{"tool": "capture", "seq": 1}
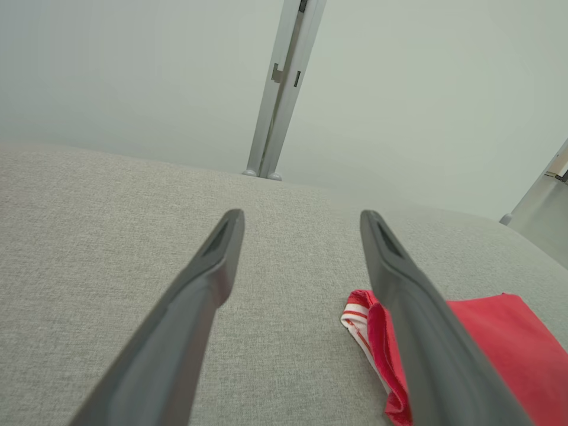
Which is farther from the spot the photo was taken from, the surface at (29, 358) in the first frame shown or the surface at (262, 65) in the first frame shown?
the surface at (262, 65) in the first frame shown
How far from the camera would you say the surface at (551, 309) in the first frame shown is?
roughly 36.6 cm
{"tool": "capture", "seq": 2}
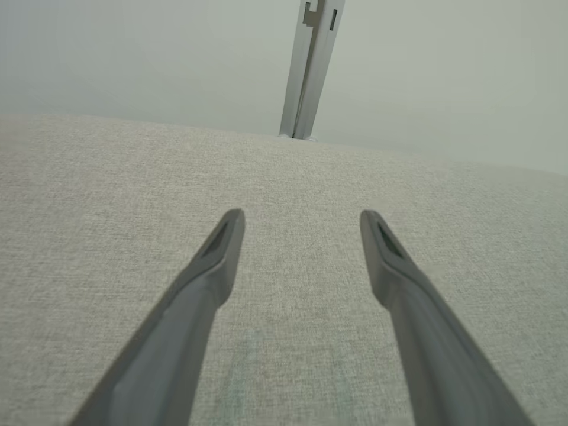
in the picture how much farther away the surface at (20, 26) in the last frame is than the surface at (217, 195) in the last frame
roughly 22.4 cm
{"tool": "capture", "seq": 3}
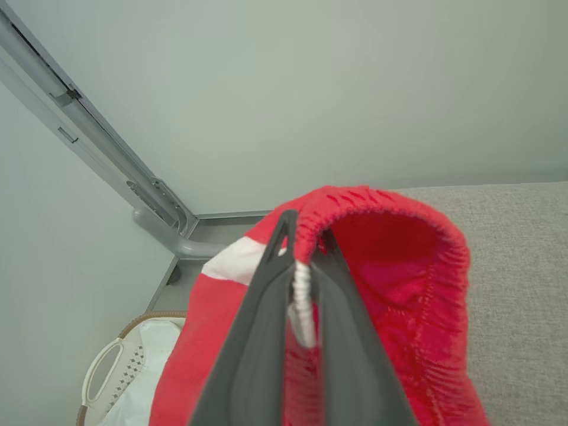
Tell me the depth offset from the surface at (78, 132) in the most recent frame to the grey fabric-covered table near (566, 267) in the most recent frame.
roughly -37.0 cm
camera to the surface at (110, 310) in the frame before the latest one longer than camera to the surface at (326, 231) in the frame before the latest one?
no
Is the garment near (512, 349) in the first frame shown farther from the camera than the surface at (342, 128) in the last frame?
no
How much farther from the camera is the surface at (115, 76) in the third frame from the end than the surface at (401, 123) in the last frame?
8.9 cm
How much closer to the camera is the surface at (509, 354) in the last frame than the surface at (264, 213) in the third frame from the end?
19.6 cm
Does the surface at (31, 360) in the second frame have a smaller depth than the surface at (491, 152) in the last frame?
yes
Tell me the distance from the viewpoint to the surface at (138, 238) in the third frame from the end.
roughly 27.1 cm
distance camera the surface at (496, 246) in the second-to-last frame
roughly 24.9 cm
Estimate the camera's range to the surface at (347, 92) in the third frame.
roughly 46.5 cm
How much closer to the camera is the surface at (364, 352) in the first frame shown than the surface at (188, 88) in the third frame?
29.6 cm
